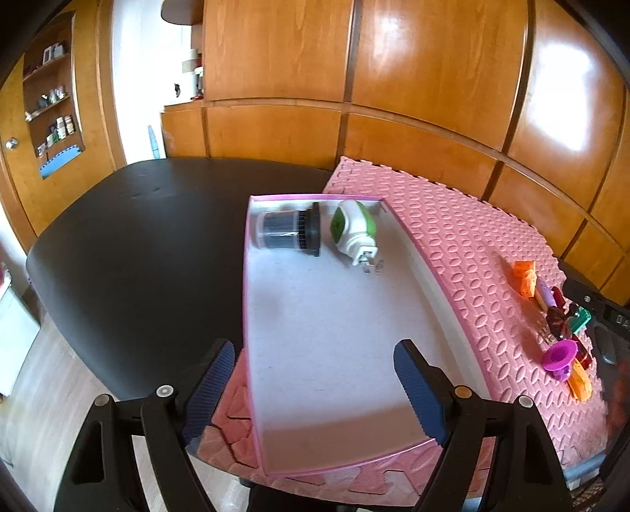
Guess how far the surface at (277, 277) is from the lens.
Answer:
24.4 centimeters
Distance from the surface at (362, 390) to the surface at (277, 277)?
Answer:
13.7 centimeters
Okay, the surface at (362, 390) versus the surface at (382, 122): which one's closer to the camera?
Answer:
the surface at (362, 390)
